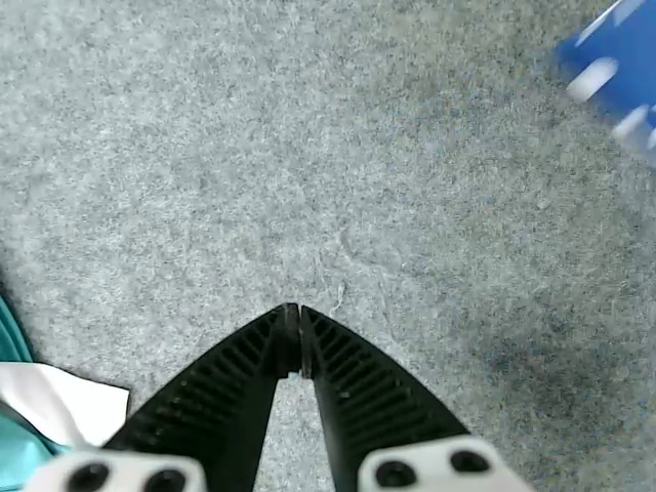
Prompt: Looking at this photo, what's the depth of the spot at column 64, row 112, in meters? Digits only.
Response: 0.217

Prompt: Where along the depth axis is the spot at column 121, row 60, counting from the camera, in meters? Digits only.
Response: 0.211

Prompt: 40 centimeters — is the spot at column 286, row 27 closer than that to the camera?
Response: Yes.

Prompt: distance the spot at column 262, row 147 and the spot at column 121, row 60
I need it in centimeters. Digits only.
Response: 7.4

